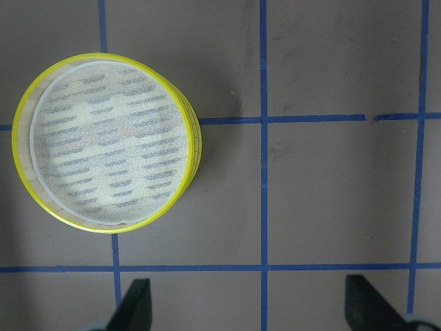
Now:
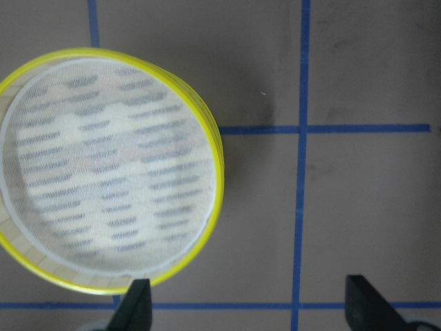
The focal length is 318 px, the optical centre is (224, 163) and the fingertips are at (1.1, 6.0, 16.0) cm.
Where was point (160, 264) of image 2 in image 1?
[148, 215]
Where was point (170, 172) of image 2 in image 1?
[157, 144]
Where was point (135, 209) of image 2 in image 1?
[130, 174]
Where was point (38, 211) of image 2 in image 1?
[57, 176]
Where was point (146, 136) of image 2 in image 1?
[139, 118]
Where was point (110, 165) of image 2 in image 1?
[112, 140]
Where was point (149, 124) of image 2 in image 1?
[142, 109]
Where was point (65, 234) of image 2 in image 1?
[77, 194]
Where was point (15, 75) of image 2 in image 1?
[47, 72]
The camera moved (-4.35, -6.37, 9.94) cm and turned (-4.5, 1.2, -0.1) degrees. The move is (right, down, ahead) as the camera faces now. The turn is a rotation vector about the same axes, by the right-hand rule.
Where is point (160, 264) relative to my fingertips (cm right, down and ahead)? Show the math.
Match in image 1: (148, 215)
Lens distortion: small
Without the rotation = (148, 215) rotated by (4.5, -1.2, 0.1) degrees = (142, 190)
Shift in y = 190 − 264 = -74 px
Pixels from centre = 190 − 163 = 27 px
Depth = (focal length × move down − pixels from centre × move ahead) / shift = (318 × (-6.37) − 27 × 9.94) / (-74) = (-2025.66 − 268.38) / (-74) = -2294.04 / (-74) = 31.0 cm
Right of the camera = (x − centre x) × depth / focal length = (160 − 224) × 31.0 / 318 = -6.2 cm
Down from the camera = (y − centre y) × depth / focal length = (264 − 163) × 31.0 / 318 = 9.8 cm
From the fingertips = (right, down, depth) − fingertips = (-6.2, 9.8, 31.0) − (1.1, 6.0, 16.0) = (-7.3, 3.8, 15.0) cm
Is that point where the fingertips would close? no
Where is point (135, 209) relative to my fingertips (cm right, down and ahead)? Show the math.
Match in image 1: (130, 174)
Lens distortion: small
Without the rotation = (130, 174) rotated by (4.5, -1.2, 0.1) degrees = (123, 149)
Shift in y = 149 − 209 = -60 px
Pixels from centre = 149 − 163 = -14 px
Depth = (focal length × move down − pixels from centre × move ahead) / shift = (318 × (-6.37) − (-14) × 9.94) / (-60) = (-2025.66 − (-139.16)) / (-60) = -1886.5 / (-60) = 31.4 cm
Right of the camera = (x − centre x) × depth / focal length = (135 − 224) × 31.4 / 318 = -8.8 cm
Down from the camera = (y − centre y) × depth / focal length = (209 − 163) × 31.4 / 318 = 4.5 cm
From the fingertips = (right, down, depth) − fingertips = (-8.8, 4.5, 31.4) − (1.1, 6.0, 16.0) = (-9.9, -1.5, 15.4) cm
Is that point where the fingertips would close? no
